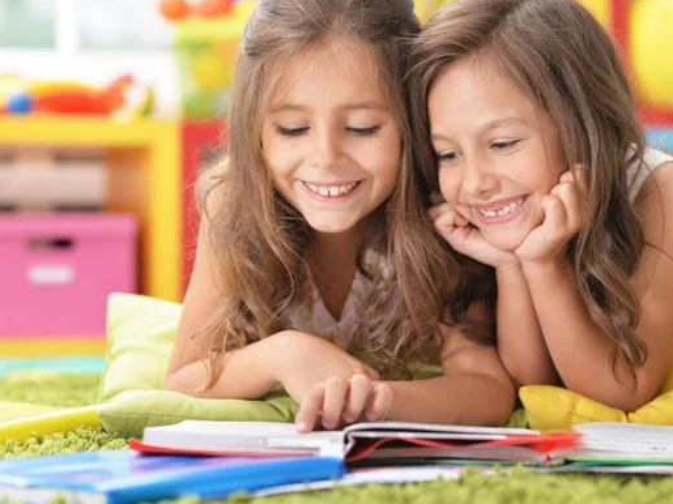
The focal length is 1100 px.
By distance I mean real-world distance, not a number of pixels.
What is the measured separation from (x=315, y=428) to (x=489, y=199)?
371mm

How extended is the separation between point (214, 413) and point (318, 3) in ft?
1.63

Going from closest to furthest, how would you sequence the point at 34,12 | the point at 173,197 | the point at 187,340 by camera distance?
the point at 187,340, the point at 173,197, the point at 34,12

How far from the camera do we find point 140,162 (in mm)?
2935

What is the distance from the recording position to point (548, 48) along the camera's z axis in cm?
125

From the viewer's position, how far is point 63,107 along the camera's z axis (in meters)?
2.81

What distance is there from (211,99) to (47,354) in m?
0.76

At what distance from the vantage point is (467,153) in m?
1.25

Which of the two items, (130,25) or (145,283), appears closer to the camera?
(145,283)

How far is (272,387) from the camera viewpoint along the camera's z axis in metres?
1.28

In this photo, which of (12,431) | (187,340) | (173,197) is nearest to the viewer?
(12,431)

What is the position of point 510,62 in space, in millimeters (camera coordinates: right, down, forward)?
(196, -215, 1239)

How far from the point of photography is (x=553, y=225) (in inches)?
47.5

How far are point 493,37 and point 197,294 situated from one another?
49 centimetres

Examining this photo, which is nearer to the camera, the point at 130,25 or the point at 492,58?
the point at 492,58

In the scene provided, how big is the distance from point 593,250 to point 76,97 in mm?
1883

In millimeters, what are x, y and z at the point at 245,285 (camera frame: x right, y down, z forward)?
(-113, 41, 1363)

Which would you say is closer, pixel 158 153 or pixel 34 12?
pixel 158 153

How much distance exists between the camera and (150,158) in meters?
2.82

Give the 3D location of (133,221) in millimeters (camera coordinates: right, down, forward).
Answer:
(-513, -78, 2785)

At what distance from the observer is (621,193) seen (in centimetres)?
130

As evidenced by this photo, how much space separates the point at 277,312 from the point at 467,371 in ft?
0.81

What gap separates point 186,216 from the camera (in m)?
2.77
